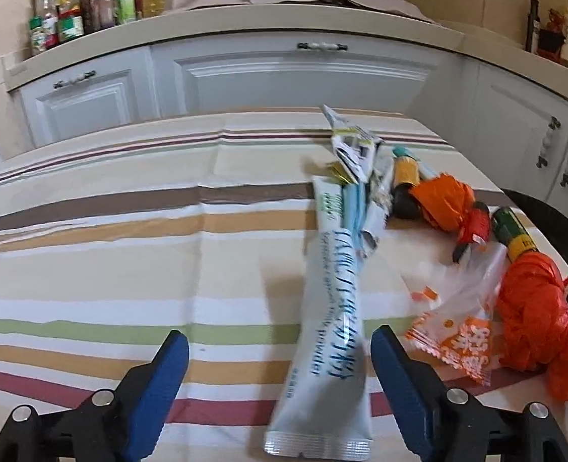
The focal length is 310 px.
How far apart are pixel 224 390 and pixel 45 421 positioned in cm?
7.8

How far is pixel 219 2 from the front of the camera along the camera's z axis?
1.963ft

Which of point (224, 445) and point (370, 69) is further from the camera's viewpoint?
point (370, 69)

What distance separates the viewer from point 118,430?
0.187ft

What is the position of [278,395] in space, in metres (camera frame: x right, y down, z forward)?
(-0.002, 0.069, 0.117)

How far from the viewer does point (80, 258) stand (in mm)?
183

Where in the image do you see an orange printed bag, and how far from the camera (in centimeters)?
[456, 336], 11.7 centimeters

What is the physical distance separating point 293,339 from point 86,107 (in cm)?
75.7

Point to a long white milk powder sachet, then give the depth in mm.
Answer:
[333,320], 119 mm

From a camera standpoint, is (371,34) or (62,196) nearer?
(62,196)

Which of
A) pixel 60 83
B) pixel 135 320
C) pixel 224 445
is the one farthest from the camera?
pixel 60 83

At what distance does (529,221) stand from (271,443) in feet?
0.93

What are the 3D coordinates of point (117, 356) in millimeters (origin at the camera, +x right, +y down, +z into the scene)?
(-83, 60, 127)

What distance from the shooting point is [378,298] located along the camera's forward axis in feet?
0.53

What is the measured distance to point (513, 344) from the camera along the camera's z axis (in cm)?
11.5

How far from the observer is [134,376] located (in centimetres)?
7.8

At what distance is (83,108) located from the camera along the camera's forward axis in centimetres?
59.9

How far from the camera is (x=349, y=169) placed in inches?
9.64

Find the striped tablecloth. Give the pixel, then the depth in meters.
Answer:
[72,270], 0.173 meters

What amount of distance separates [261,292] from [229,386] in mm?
56
